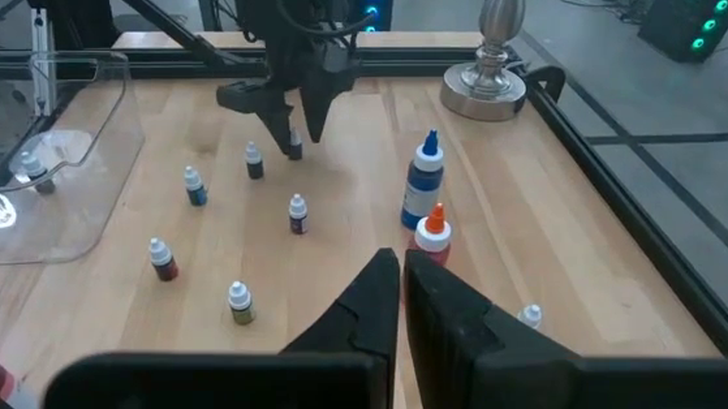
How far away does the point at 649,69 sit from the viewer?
8.989 ft

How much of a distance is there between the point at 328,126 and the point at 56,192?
0.341m

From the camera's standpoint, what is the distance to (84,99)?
62.8 centimetres

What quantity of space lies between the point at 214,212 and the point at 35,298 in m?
0.178

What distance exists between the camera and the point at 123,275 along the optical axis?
403 mm

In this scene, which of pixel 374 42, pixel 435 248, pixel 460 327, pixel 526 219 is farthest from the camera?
pixel 374 42

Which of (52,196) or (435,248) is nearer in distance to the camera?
(435,248)

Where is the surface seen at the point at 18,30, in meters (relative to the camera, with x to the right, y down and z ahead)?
(-2.158, -1.087, 2.604)

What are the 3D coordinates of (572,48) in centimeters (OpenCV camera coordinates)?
(142.8, -106.8, 291.1)

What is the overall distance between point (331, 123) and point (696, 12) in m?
3.228

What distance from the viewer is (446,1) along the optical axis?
339.6 centimetres

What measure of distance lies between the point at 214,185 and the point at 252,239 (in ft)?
0.334

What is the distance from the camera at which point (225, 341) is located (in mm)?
360

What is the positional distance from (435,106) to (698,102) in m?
2.584

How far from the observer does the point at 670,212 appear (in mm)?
1742

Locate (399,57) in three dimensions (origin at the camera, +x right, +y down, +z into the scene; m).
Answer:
(0.061, -0.256, 0.741)

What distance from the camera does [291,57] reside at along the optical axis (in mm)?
439

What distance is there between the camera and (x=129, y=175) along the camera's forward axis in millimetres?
509

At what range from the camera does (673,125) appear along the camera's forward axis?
224.1cm

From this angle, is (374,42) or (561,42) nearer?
(374,42)

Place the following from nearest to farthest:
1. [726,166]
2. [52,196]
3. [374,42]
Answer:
[52,196] < [374,42] < [726,166]

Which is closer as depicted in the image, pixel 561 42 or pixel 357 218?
pixel 357 218

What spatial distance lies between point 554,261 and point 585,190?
13.8 centimetres
